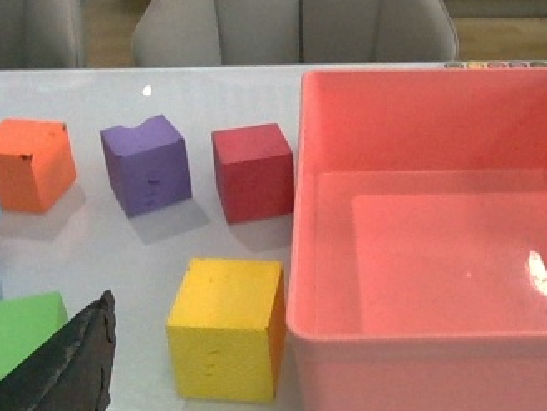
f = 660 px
### Depth order question: does the pink bin at <507, 253> come after the surface at <118, 393> going away from the camera? Reply YES or NO.
YES.

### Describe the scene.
Several colourful blocks are spread over a pale tabletop beside a large pink bin. A dark gripper finger reaches in at the lower left, near a green block. Grey seats are visible behind the table.

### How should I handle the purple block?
Gently, avoiding its chipped top edge.

### quick check: the surface at <537, 368> or the surface at <511, 218> closer to cam?
The surface at <537, 368>.

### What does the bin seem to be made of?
It looks like it's made of smooth, shiny plastic.

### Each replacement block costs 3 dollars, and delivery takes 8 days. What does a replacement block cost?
3 dollars

